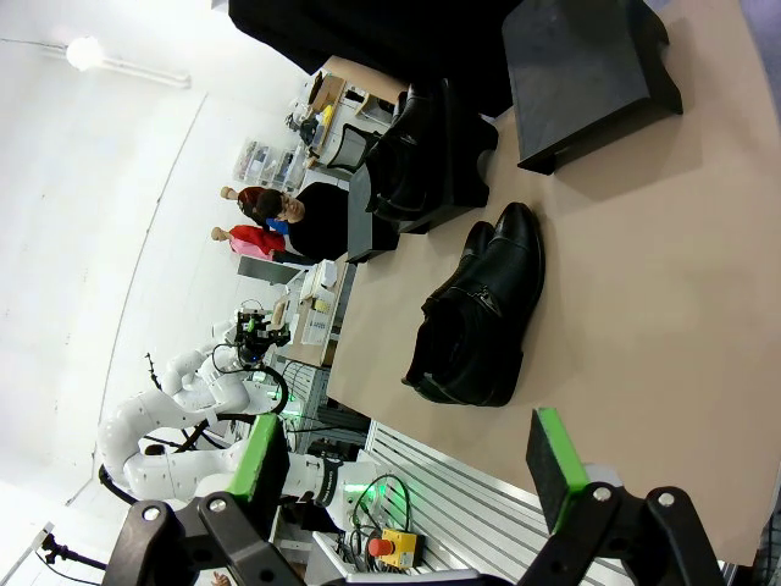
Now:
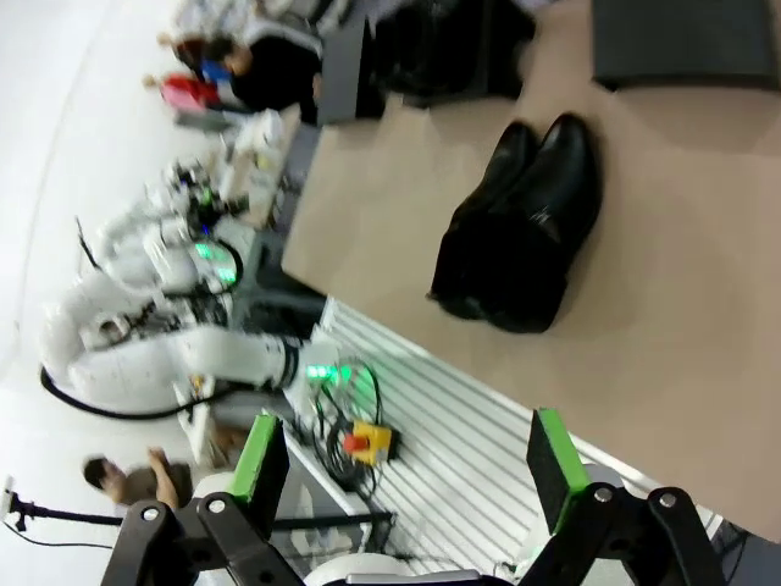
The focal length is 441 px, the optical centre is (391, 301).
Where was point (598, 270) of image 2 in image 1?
[548, 335]
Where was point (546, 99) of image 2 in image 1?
[503, 198]
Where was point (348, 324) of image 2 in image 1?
[385, 444]
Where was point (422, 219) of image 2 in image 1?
hidden
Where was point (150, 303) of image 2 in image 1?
[204, 421]
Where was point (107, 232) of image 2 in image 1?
[176, 367]
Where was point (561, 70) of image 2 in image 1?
[516, 169]
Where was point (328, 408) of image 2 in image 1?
[366, 522]
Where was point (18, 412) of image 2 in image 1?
[86, 531]
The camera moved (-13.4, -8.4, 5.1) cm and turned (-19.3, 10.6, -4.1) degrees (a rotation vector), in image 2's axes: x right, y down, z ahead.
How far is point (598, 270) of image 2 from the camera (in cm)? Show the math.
Same point in image 1: (548, 335)
Lens distortion: too large to triangulate
Depth by eye ≈ 44.3 cm
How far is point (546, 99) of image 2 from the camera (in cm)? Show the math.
Same point in image 1: (503, 198)
Lens distortion: too large to triangulate
Depth by eye ≈ 53.9 cm
